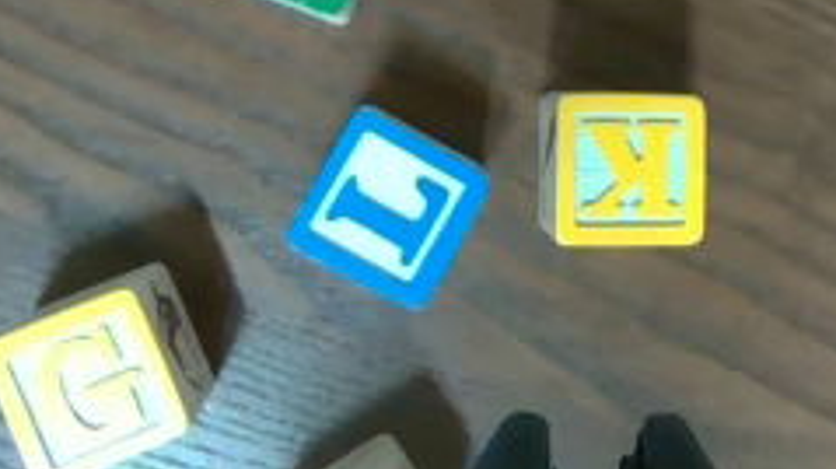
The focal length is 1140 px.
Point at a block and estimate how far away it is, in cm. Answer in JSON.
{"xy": [96, 376], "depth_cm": 21.1}
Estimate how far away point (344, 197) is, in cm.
21.8
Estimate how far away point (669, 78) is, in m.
0.259
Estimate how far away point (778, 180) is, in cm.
26.3
